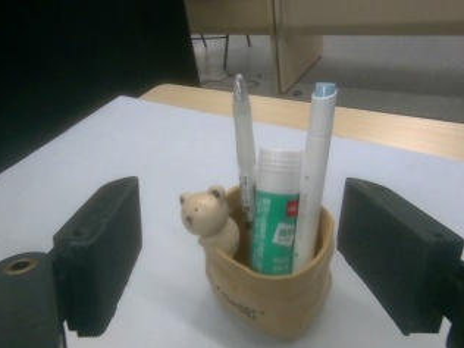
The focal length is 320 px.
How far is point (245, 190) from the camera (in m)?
0.201
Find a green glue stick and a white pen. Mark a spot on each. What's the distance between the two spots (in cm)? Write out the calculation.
Green glue stick: pixel (276, 226), depth: about 18.3 cm
White pen: pixel (316, 169), depth: about 17.4 cm
Gap across the image: about 3.8 cm
Depth gap = 18.3 - 17.4 = 0.9 cm
Distance = sqrt(gap across the image^2 + depth gap^2) = sqrt(3.8^2 + 0.9^2) = 3.9 cm
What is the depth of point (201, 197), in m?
0.177
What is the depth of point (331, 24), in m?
1.466
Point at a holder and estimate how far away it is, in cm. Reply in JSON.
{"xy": [266, 301], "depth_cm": 17.8}
